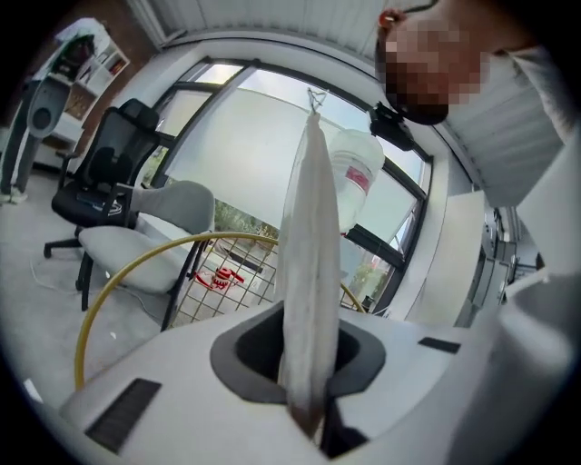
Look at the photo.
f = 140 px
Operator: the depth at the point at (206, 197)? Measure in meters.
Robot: About 0.651 m.
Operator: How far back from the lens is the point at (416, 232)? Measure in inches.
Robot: Close to 43.8 in.
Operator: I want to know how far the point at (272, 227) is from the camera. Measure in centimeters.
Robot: Estimated at 111.6 cm.
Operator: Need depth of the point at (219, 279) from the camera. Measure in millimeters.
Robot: Roughly 497 mm from the viewpoint.
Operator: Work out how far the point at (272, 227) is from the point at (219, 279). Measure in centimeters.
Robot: Around 67.4 cm, point to point.
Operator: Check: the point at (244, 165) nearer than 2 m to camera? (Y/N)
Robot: Y
